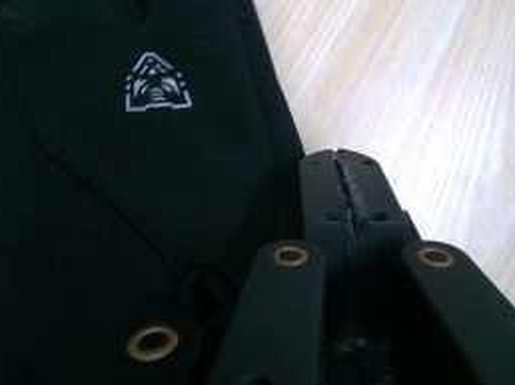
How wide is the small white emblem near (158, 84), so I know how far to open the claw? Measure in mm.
13 millimeters
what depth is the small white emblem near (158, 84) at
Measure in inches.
4.0 inches
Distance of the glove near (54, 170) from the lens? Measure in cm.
9.2 centimeters
